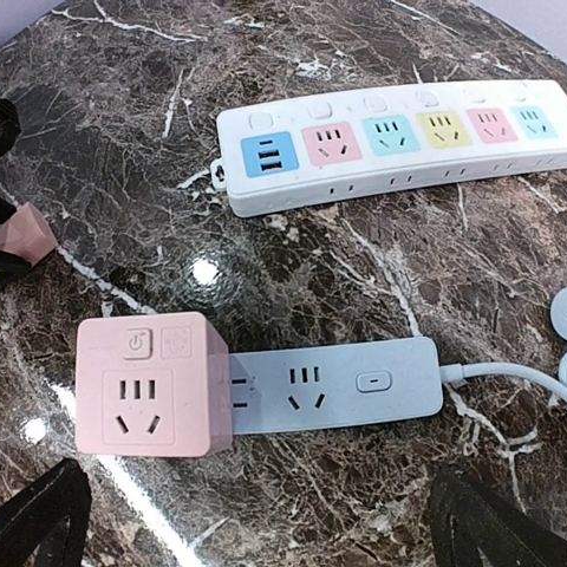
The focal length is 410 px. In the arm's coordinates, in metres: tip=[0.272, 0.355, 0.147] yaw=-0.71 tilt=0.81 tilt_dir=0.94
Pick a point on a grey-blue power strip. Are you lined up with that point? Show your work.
Grey-blue power strip: at (384, 380)
Going straight down, the gripper lands at: (282, 458)
Offset right in the image: about 0.055 m
Offset up in the image: about 0.040 m
Image right, in the arm's axes = (cos(yaw), sin(yaw)) = (cos(-0.71), sin(-0.71)) = (0.758, -0.652)
Image up, in the arm's axes = (-sin(yaw), cos(yaw)) = (0.652, 0.758)
Move = offset right * image right + offset up * image up = 0.055 * (0.758, -0.652) + 0.040 * (0.652, 0.758) = (0.068, -0.006) m
Target = tip + move = (0.272, 0.355) + (0.068, -0.006) = (0.340, 0.349) m
Distance to move = sqrt(0.068^2 + (-0.006)^2) = 0.068 m
Lined up (within 0.02 m)? 0.068 >= 0.02, so no
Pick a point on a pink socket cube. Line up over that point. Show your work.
Pink socket cube: at (154, 383)
Going straight down, the gripper lands at: (282, 458)
Offset right in the image: about -0.047 m
Offset up in the image: about 0.033 m
Image right, in the arm's axes = (cos(yaw), sin(yaw)) = (cos(-0.71), sin(-0.71)) = (0.758, -0.652)
Image up, in the arm's axes = (-sin(yaw), cos(yaw)) = (0.652, 0.758)
Move = offset right * image right + offset up * image up = -0.047 * (0.758, -0.652) + 0.033 * (0.652, 0.758) = (-0.014, 0.056) m
Target = tip + move = (0.272, 0.355) + (-0.014, 0.056) = (0.258, 0.411) m
Distance to move = sqrt((-0.014)^2 + 0.056^2) = 0.058 m
Lined up to begin with (within 0.02 m)? 0.058 >= 0.02, so no
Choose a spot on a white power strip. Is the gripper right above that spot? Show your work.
White power strip: at (332, 147)
Going straight down, the gripper lands at: (282, 458)
Offset right in the image: about 0.040 m
Offset up in the image: about 0.188 m
Image right, in the arm's axes = (cos(yaw), sin(yaw)) = (cos(-0.71), sin(-0.71)) = (0.758, -0.652)
Image up, in the arm's axes = (-sin(yaw), cos(yaw)) = (0.652, 0.758)
Move = offset right * image right + offset up * image up = 0.040 * (0.758, -0.652) + 0.188 * (0.652, 0.758) = (0.153, 0.116) m
Target = tip + move = (0.272, 0.355) + (0.153, 0.116) = (0.425, 0.471) m
Distance to move = sqrt(0.153^2 + 0.116^2) = 0.192 m
Lined up (within 0.02 m)? 0.192 >= 0.02, so no
